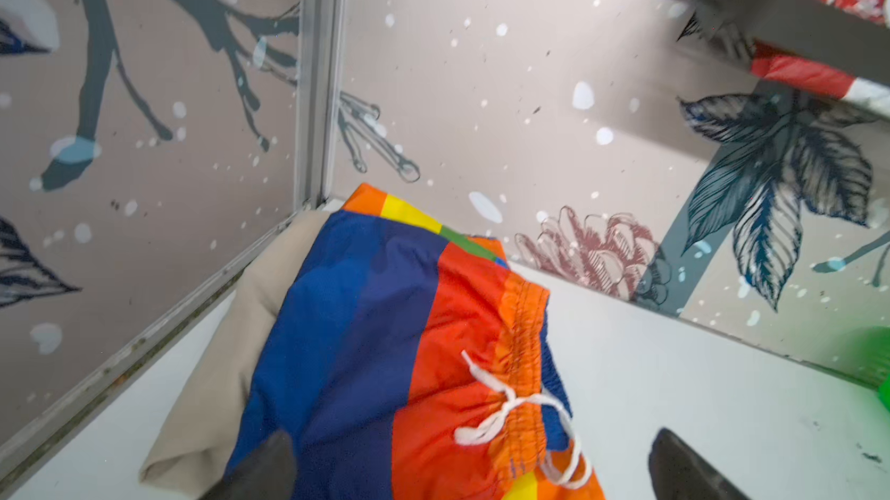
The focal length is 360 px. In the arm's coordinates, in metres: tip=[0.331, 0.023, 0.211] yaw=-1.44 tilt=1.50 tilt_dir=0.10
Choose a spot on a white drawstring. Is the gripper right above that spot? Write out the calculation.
White drawstring: pixel (480, 435)
Going straight down, the gripper lands: below the picture
Error right in the picture: about 0.049 m
Error up in the picture: about 0.092 m
Picture right, in the arm's axes = (cos(yaw), sin(yaw)) = (cos(-1.44), sin(-1.44)) = (0.130, -0.991)
Picture up, in the arm's axes = (-sin(yaw), cos(yaw)) = (0.991, 0.130)
Move = error right * picture right + error up * picture up = 0.049 * (0.130, -0.991) + 0.092 * (0.991, 0.130) = (0.098, -0.037) m
Target = tip + move = (0.331, 0.023) + (0.098, -0.037) = (0.429, -0.014) m
Distance to move = sqrt(0.098^2 + (-0.037)^2) = 0.105 m
Lined up (within 0.02 m)? 0.105 >= 0.02, so no
